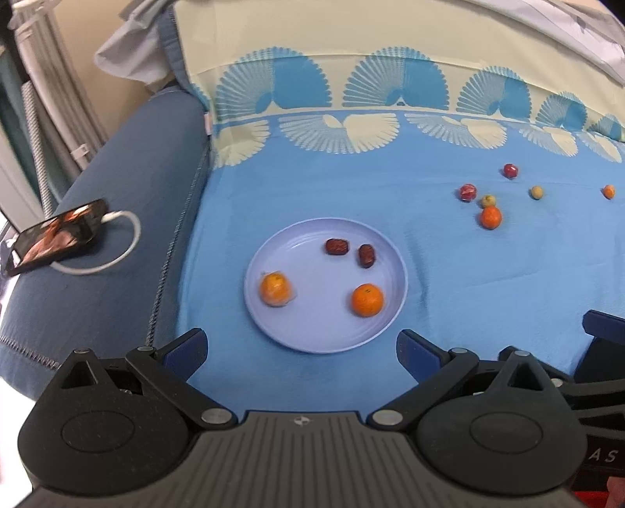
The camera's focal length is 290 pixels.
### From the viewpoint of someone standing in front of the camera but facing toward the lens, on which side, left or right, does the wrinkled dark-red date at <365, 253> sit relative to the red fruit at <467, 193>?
right

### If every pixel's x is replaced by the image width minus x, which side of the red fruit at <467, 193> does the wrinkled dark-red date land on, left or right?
right

